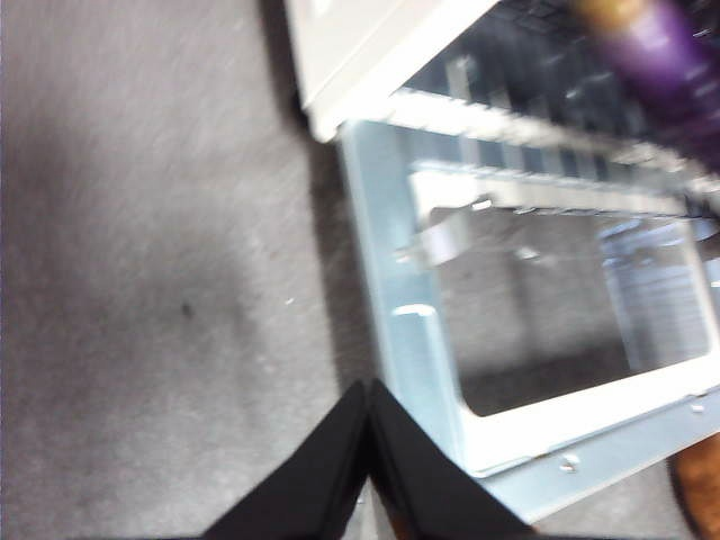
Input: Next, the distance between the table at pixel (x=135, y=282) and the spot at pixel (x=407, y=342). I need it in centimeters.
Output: It comes to 9.9 cm.
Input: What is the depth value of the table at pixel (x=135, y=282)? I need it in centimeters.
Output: Estimated at 18.0 cm.
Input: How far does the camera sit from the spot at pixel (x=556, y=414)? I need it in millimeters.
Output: Around 225 mm.
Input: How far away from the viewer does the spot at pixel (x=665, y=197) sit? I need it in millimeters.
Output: Roughly 354 mm from the viewpoint.
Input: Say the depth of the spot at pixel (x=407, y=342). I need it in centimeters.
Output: It's about 18.6 cm away.
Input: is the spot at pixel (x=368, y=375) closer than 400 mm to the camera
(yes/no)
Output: Yes
